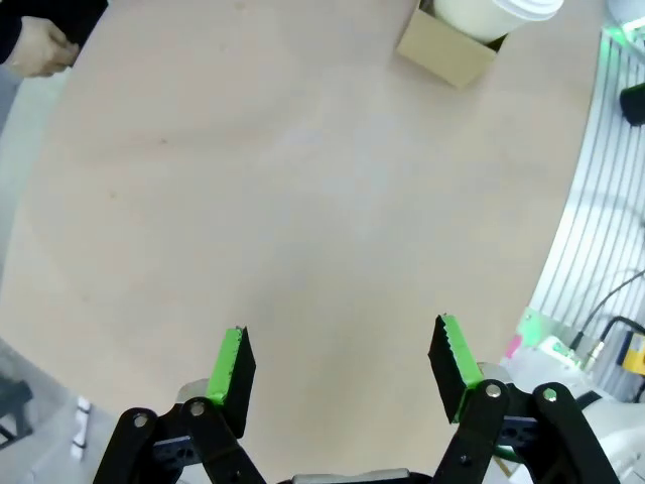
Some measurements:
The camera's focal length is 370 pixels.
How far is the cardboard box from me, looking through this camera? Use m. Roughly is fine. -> 0.30
